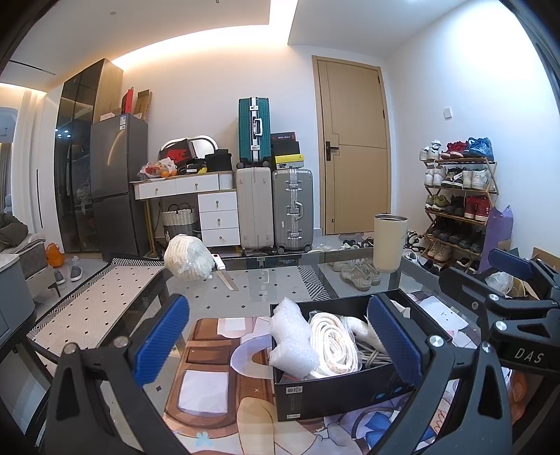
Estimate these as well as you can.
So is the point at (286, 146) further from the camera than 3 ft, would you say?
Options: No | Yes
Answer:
Yes
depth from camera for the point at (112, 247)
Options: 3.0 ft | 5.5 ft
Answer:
5.5 ft
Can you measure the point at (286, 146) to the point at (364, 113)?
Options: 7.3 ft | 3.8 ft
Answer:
3.8 ft
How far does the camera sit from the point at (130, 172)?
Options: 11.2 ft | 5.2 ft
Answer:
5.2 ft
